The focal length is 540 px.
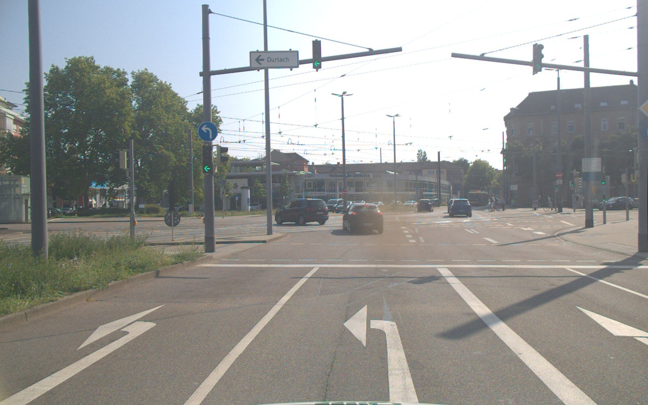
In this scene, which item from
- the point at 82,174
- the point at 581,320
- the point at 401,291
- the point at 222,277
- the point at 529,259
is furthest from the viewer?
the point at 82,174

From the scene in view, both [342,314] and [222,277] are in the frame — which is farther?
[222,277]

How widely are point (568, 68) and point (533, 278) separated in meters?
8.72

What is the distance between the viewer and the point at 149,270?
441 inches

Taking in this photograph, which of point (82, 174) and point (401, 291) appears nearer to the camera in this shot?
point (401, 291)

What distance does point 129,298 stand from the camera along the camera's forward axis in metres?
8.55

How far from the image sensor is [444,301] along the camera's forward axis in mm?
8523

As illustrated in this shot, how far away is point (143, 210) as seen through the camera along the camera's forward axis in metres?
78.9

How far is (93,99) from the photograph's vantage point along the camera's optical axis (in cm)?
6566

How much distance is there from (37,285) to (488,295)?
706 cm

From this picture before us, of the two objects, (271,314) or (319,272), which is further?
(319,272)

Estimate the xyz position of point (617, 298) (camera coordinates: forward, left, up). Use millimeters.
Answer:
(8947, -4737, -1547)

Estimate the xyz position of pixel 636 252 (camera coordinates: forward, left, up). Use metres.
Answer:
(17.01, -9.60, -1.58)

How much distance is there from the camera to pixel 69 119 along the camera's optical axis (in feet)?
228

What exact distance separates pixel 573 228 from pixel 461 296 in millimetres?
23389

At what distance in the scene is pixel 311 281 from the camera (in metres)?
10.5

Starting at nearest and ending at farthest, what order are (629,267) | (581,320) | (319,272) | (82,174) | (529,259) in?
(581,320), (319,272), (629,267), (529,259), (82,174)

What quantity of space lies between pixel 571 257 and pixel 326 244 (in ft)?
27.9

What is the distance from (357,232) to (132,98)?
49521 millimetres

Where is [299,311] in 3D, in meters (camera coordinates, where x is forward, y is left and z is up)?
(7.65, 0.42, -1.50)

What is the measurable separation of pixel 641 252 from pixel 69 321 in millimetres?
16331

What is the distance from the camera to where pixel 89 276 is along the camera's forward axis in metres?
8.96

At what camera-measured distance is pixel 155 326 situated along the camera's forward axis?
667cm
